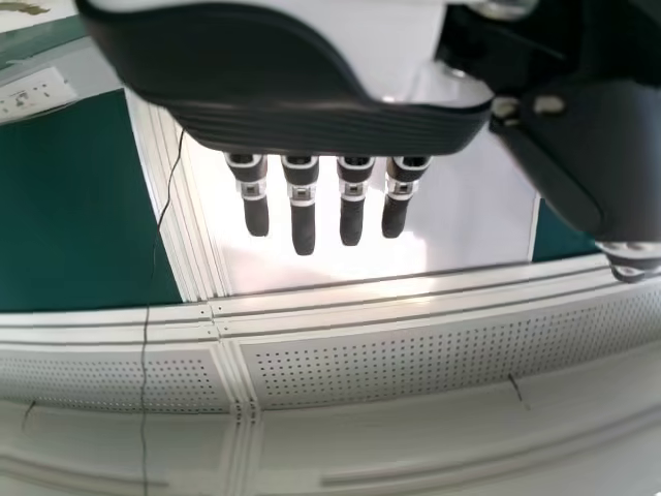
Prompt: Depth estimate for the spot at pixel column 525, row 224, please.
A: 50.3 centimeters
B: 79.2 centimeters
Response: B

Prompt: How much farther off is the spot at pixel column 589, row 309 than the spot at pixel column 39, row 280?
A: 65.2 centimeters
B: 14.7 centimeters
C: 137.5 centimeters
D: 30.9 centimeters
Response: B

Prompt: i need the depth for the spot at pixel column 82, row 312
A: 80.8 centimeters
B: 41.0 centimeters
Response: A

